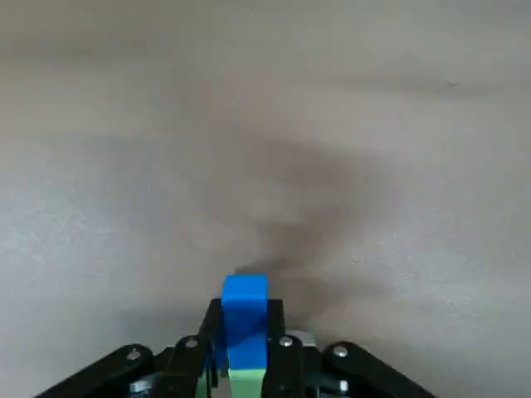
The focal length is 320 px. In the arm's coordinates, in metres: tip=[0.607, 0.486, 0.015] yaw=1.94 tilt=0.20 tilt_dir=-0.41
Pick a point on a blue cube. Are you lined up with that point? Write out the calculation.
Blue cube: at (245, 300)
Spot straight below the gripper: (248, 312)
Gap right in the image ≈ 0.002 m
Gap up in the image ≈ 0.017 m
Image right, in the arm's axes = (cos(yaw), sin(yaw)) = (cos(1.94), sin(1.94)) = (-0.361, 0.933)
Image up, in the arm's axes = (-sin(yaw), cos(yaw)) = (-0.933, -0.361)
Move = gap right * image right + gap up * image up = 0.002 * (-0.361, 0.933) + 0.017 * (-0.933, -0.361) = (-0.017, -0.004) m
Target = tip + move = (0.607, 0.486) + (-0.017, -0.004) = (0.590, 0.482) m
Distance to move = sqrt((-0.017)^2 + (-0.004)^2) = 0.017 m
Lined up (within 0.02 m)? 0.017 < 0.02, so yes
